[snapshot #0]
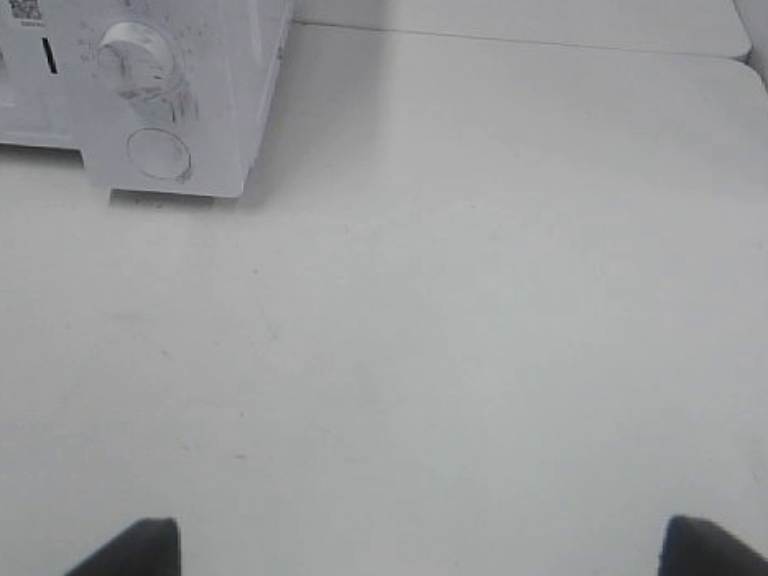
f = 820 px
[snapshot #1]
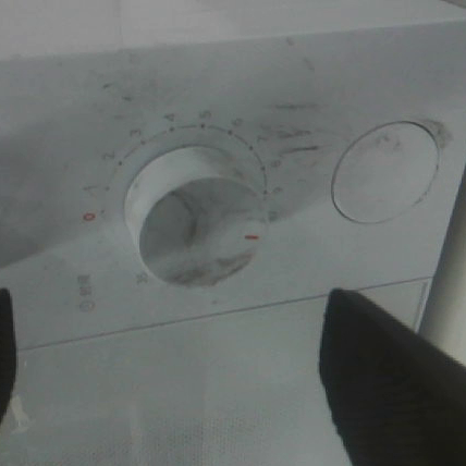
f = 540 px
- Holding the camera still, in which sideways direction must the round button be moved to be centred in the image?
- Left.
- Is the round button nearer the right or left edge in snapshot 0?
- Left.
